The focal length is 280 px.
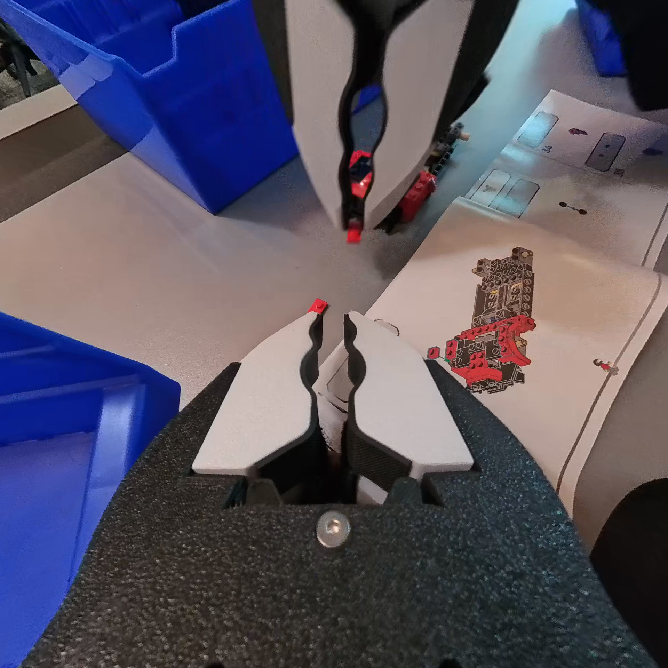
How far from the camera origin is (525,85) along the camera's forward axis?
282 millimetres

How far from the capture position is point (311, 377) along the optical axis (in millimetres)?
102

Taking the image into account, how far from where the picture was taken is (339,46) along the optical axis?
0.344 ft

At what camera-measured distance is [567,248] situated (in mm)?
170

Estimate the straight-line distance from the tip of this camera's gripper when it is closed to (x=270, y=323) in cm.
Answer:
5.4

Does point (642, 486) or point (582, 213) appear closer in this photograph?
point (642, 486)

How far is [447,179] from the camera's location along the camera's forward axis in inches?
9.00

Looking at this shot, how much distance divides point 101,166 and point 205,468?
332mm

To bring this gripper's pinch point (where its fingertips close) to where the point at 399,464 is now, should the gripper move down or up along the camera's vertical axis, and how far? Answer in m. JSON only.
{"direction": "down", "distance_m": 0.039}

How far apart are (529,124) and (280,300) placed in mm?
278

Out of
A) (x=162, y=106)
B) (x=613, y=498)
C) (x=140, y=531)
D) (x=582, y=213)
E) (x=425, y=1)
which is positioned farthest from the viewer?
(x=582, y=213)

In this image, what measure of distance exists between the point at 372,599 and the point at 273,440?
3.7 centimetres

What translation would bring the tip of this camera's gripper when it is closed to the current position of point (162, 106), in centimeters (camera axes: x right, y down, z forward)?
(-9.2, -11.4, 0.7)

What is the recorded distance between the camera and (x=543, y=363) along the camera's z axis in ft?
0.490

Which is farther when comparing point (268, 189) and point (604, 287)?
point (268, 189)

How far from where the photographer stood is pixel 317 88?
0.115 meters

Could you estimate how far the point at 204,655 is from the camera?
0.123 feet

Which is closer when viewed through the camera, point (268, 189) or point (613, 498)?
point (613, 498)

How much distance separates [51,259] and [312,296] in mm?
205

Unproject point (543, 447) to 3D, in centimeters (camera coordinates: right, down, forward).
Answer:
(10.1, 5.5, 13.6)

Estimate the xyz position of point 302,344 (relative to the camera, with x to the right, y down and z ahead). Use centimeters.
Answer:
(-1.2, 0.4, 10.3)

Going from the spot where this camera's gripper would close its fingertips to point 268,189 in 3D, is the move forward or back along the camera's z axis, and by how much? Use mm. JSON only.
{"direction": "forward", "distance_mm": 91}

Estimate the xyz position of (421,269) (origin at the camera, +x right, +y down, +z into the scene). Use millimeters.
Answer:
(56, -42, 180)

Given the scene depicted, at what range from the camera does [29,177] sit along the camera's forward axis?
259 mm

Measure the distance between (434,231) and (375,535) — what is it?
7.13 inches

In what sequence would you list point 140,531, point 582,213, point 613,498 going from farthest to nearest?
point 582,213 → point 613,498 → point 140,531

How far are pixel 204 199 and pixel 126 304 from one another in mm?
93
